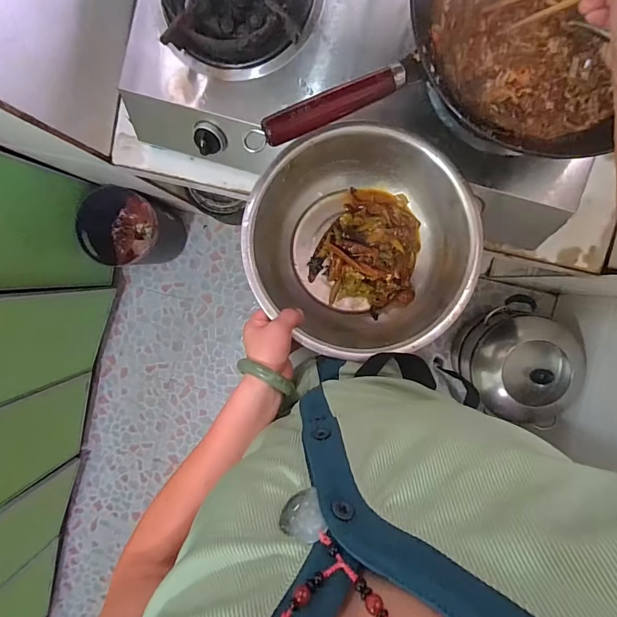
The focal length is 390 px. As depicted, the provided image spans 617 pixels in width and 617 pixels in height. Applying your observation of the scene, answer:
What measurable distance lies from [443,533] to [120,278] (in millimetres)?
1310

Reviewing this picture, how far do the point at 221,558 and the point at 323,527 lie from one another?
2.32 inches

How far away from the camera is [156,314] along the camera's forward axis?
1.334 m

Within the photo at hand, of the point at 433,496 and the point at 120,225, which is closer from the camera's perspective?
the point at 433,496

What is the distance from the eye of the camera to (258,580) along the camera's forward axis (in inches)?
7.90

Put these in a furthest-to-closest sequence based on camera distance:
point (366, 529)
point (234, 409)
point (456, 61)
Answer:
point (456, 61), point (234, 409), point (366, 529)

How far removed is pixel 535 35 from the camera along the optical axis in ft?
1.599

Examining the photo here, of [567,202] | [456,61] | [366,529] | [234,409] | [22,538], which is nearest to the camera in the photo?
[366,529]

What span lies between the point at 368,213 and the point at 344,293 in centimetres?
11.7

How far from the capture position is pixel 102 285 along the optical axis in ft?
4.060

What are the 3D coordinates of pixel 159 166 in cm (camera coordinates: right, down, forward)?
(-27.6, -26.4, 72.9)

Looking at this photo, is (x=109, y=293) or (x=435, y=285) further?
(x=109, y=293)

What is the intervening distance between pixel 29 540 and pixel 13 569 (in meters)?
0.073

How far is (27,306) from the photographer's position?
989 millimetres

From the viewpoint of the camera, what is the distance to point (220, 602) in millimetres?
196

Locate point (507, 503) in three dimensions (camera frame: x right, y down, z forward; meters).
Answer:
(0.099, 0.097, 0.196)

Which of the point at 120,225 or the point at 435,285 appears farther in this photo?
the point at 120,225

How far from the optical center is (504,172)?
0.607 metres

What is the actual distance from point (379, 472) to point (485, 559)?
6.8 centimetres

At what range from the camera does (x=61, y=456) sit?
3.967 feet

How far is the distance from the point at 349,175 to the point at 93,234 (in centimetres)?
86.5

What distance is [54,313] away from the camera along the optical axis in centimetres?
108.3

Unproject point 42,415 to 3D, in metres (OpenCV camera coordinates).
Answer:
(-0.750, 0.301, 1.107)
